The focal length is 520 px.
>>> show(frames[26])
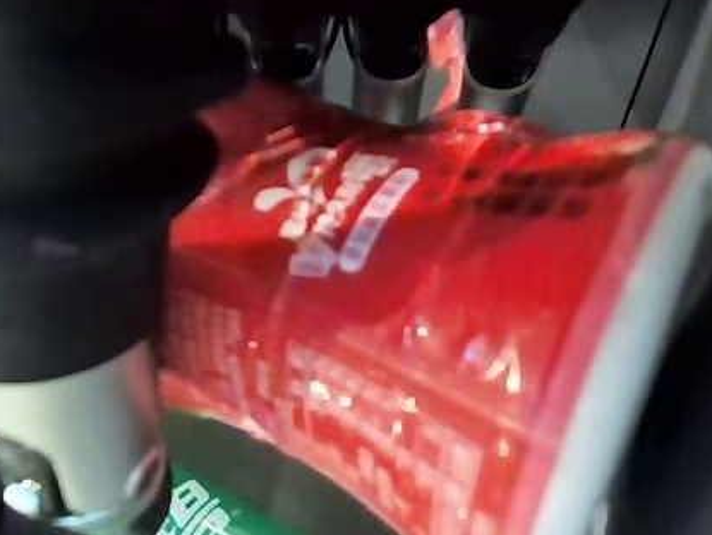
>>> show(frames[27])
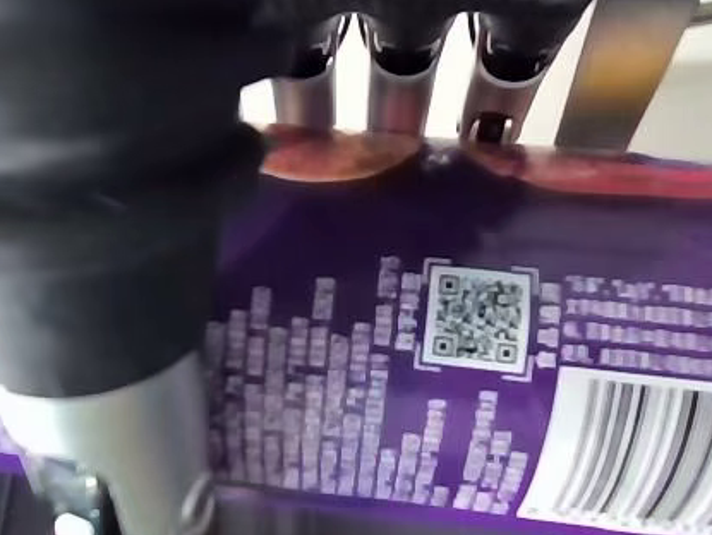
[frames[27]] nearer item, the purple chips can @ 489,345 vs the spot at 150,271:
the spot at 150,271
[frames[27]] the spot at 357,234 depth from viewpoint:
86 millimeters
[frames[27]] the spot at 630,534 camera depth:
97 millimeters
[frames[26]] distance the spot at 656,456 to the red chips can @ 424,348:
40 millimeters
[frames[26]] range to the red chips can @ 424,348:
66 millimeters
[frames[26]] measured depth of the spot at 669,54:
280 millimeters
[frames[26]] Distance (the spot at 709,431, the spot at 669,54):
272 millimeters
